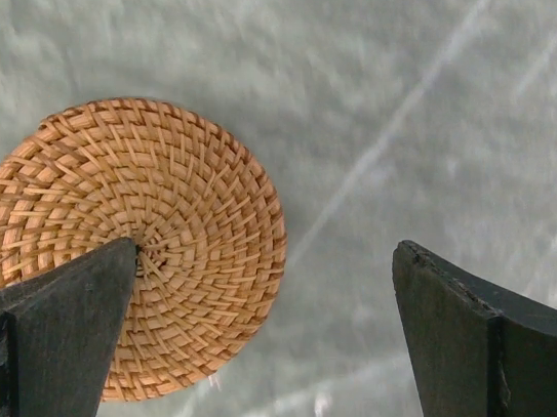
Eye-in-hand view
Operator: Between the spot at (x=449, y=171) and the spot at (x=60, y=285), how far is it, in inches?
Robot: about 6.6 inches
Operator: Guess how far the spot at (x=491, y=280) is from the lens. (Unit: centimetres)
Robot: about 21.7 centimetres
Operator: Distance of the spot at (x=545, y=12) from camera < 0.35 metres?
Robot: yes
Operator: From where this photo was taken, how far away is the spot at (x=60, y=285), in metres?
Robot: about 0.102 metres
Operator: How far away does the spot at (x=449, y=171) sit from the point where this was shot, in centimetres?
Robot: about 20.3 centimetres
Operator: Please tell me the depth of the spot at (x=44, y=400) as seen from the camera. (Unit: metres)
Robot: about 0.095 metres
